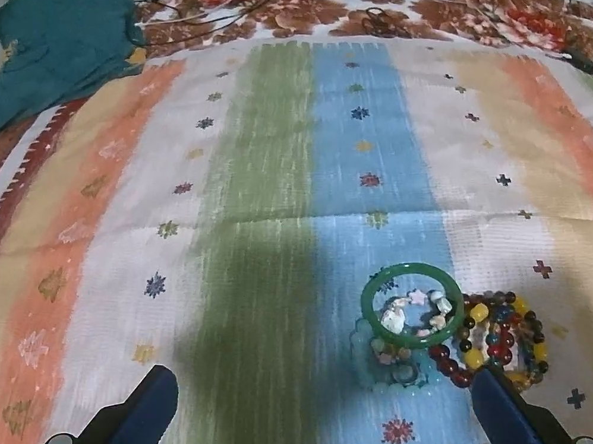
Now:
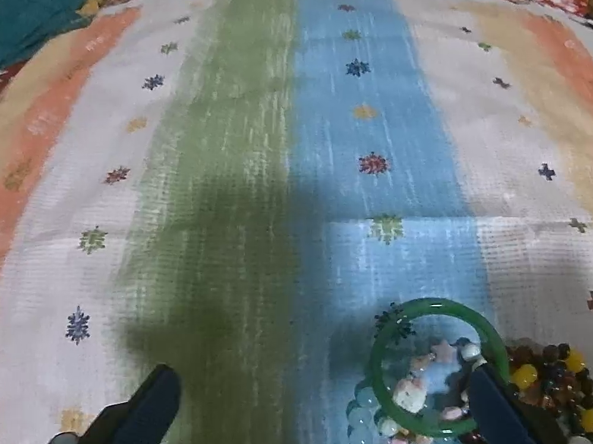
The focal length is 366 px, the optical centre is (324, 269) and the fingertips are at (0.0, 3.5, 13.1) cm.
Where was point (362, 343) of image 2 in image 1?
[360, 291]
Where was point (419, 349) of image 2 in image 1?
[400, 295]
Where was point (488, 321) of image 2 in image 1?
[451, 277]
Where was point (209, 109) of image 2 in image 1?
[251, 144]
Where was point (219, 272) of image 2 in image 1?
[262, 248]
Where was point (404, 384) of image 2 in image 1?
[388, 313]
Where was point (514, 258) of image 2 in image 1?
[470, 236]
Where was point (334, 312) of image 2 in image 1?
[341, 272]
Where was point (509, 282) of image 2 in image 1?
[466, 252]
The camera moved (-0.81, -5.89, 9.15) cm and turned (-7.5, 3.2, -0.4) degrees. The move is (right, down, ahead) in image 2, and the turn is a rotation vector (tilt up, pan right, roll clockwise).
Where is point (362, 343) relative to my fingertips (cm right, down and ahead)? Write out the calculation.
In image 1: (360, 291)
Lens distortion: small
Without the rotation = (360, 291) rotated by (7.5, -3.2, 0.4) degrees = (339, 243)
Parallax in y = 243 - 343 = -100 px
Pixels from centre = 243 - 269 = -26 px
Depth = (focal length · move down - pixels from centre · move ahead) / parallax = (366 · (-5.89) - (-26) · 9.15) / (-100) = (-2155.74 - (-237.9)) / (-100) = -1917.84 / (-100) = 19.2 cm
Right of the camera = (x - centre x) · depth / focal length = (362 - 324) · 19.2 / 366 = 2.0 cm
Down from the camera = (y - centre y) · depth / focal length = (343 - 269) · 19.2 / 366 = 3.9 cm
From the fingertips = (right, down, depth) - fingertips = (2.0, 3.9, 19.2) - (0.0, 3.5, 13.1) = (2.0, 0.4, 6.1) cm
Would closing now pinch that exact spot? no
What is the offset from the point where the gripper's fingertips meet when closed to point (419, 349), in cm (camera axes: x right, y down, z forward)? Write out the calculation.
In image 1: (400, 295)
Lens distortion: small
Without the rotation = (400, 295) rotated by (7.5, -3.2, 0.4) degrees = (379, 247)
Parallax in y = 247 - 349 = -102 px
Pixels from centre = 247 - 269 = -22 px
Depth = (focal length · move down - pixels from centre · move ahead) / parallax = (366 · (-5.89) - (-22) · 9.15) / (-102) = (-2155.74 - (-201.3)) / (-102) = -1954.44 / (-102) = 19.2 cm
Right of the camera ≈ 5.2 cm
Down from the camera ≈ 4.4 cm
From the fingertips = (right, down, depth) - fingertips = (5.2, 4.4, 19.2) - (0.0, 3.5, 13.1) = (5.2, 0.9, 6.1) cm
Would closing now pinch that exact spot? no
